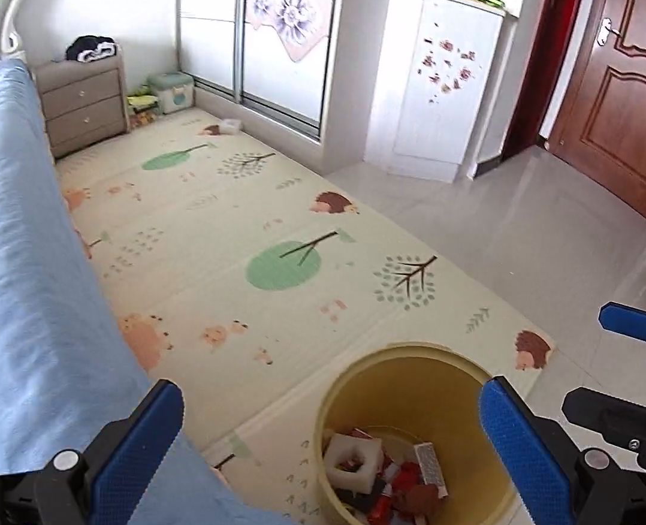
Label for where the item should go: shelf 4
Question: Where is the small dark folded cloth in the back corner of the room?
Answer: The dark folded cloth is on top of the grey chest of drawers.

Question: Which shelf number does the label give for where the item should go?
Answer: Shelf 4

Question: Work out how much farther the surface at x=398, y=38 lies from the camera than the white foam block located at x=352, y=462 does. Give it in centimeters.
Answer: Around 54 cm

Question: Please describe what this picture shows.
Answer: A bedroom seen from above a gripper, with a blue-covered bed, a cream play mat printed with trees and animals, a yellow bucket of assorted items, a chest of drawers and a brown door.

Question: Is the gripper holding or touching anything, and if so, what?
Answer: It doesn't appear to be holding anything.

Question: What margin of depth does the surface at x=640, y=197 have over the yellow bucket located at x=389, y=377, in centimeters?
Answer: Around 105 cm

